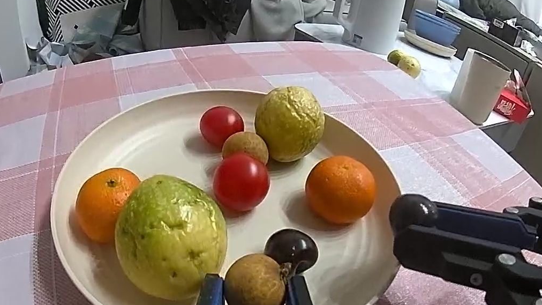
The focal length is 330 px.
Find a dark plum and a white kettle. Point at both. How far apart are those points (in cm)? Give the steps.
Dark plum: pixel (292, 246), depth ~ 14.9 cm
White kettle: pixel (374, 7), depth ~ 67.1 cm
Difference across the image ~ 56.8 cm
Depth difference = 67.1 - 14.9 = 52.2 cm
Total distance = sqrt(difference across the image**2 + depth difference**2) = sqrt(56.8**2 + 52.2**2) = 77.1 cm
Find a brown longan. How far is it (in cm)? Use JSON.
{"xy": [254, 287], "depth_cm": 11.0}
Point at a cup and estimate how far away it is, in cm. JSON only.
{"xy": [481, 91], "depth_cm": 50.0}
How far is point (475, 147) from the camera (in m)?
0.287
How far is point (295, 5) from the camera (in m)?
1.042
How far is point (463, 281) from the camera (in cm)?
10.2
